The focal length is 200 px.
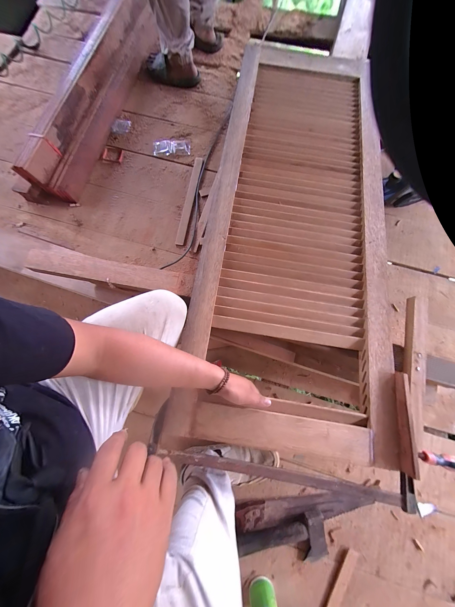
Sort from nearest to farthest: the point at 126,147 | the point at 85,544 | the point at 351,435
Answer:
the point at 85,544
the point at 351,435
the point at 126,147

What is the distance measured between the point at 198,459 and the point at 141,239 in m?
0.69

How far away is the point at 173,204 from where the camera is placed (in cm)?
76.6

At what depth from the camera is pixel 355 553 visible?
541mm

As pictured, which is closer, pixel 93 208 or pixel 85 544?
pixel 85 544

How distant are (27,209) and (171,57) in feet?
2.65

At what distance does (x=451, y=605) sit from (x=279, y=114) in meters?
1.52

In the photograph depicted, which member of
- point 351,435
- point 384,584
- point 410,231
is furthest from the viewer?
point 410,231

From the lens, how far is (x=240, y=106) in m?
0.66

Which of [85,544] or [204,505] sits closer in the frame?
[85,544]

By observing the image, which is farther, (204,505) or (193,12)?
(193,12)

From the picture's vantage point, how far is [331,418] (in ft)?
1.44

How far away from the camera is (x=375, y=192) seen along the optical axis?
591 millimetres

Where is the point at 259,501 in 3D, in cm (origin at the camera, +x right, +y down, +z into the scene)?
(8.8, 55.0, 55.5)

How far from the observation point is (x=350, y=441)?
423mm

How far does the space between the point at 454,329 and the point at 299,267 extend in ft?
2.00

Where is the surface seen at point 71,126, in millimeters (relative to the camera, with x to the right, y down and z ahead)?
(-574, -651, 732)

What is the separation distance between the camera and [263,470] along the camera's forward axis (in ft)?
1.36

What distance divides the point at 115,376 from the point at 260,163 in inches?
27.84

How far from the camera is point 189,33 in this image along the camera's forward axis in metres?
0.73

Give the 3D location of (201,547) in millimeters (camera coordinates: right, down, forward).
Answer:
(-36, 348, 285)

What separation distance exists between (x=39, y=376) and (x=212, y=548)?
34.3 cm

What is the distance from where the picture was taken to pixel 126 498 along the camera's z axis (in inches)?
6.55
